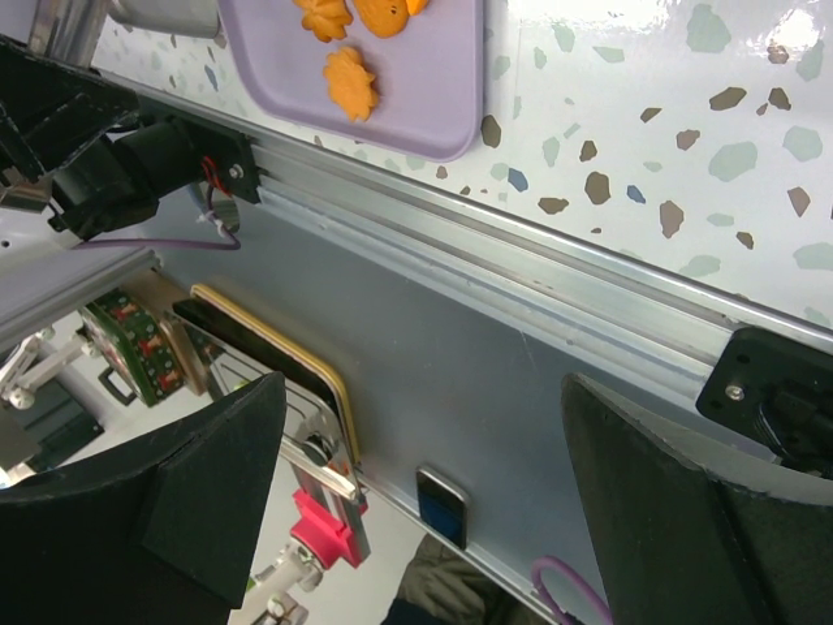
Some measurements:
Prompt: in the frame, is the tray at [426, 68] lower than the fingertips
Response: No.

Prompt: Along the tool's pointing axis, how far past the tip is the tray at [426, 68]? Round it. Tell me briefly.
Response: About 22 centimeters along the axis.

